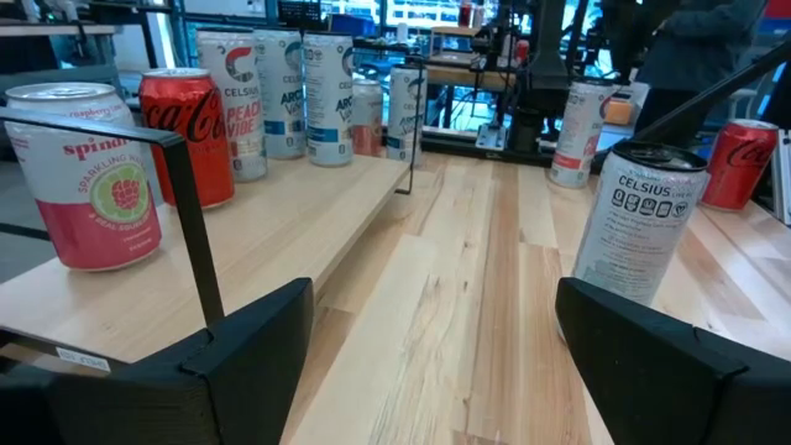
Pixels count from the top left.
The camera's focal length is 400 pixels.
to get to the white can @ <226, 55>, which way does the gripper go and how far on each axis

left by 6.9 inches, up by 3.2 inches and forward by 12.5 inches

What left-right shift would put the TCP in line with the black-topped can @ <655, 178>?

right by 5.7 inches

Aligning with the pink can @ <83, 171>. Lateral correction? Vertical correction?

left by 7.9 inches and up by 0.2 inches

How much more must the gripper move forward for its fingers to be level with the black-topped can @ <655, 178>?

5.5 inches

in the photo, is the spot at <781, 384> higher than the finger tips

no

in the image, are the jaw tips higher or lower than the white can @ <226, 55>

lower

